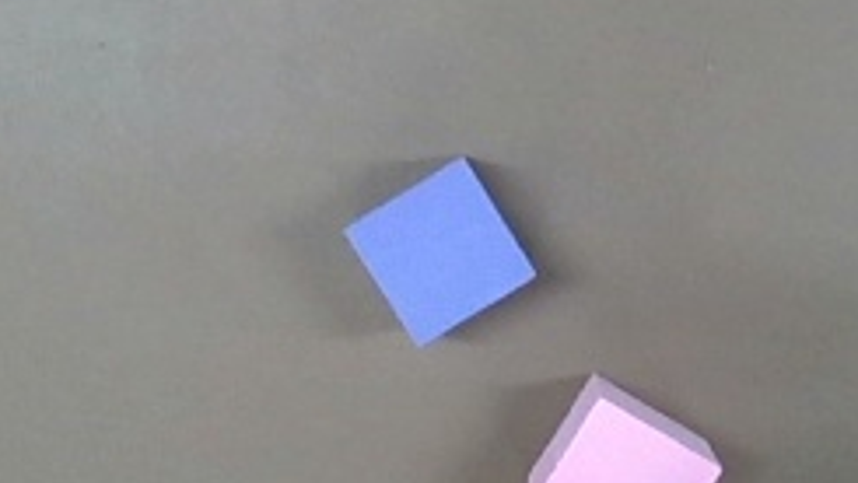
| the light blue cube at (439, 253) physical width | 2 inches |
